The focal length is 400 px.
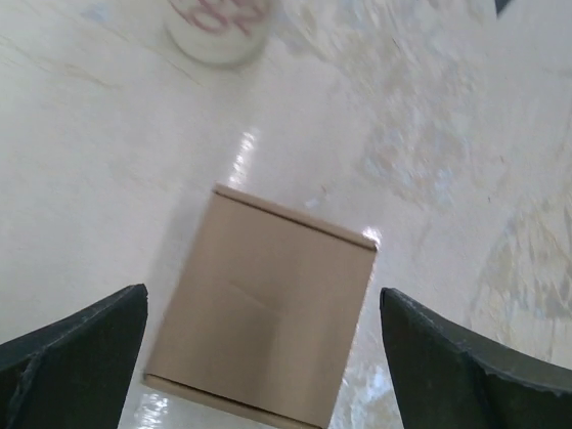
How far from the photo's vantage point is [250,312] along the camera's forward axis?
21.2 centimetres

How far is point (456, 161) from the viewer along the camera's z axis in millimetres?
329

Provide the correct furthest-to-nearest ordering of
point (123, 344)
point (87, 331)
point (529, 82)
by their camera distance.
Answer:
point (529, 82), point (123, 344), point (87, 331)

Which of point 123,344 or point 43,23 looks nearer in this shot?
point 123,344

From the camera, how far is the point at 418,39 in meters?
0.349

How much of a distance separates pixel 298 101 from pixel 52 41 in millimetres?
184

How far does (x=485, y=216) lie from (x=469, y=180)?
3.2cm

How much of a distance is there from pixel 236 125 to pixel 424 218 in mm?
161

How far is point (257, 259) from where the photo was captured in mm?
219

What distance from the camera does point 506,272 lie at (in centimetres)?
31.4

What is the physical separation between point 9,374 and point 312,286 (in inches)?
6.46

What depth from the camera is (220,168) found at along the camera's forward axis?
0.954 feet

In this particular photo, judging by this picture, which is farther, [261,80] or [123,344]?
[261,80]

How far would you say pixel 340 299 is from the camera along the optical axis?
0.222 m

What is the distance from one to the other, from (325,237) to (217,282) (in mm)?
66

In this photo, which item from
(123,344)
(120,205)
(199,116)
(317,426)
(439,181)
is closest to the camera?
(123,344)

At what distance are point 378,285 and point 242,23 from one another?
203 mm

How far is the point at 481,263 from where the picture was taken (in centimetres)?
31.2

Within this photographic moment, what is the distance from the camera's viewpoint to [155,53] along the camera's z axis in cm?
30.1

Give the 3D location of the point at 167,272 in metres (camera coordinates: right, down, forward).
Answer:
(-0.080, 0.039, 0.268)

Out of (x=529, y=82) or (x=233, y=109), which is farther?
(x=529, y=82)

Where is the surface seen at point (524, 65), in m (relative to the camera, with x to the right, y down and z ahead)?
(0.217, -0.136, 0.365)

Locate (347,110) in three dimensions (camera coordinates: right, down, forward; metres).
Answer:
(0.049, -0.083, 0.320)
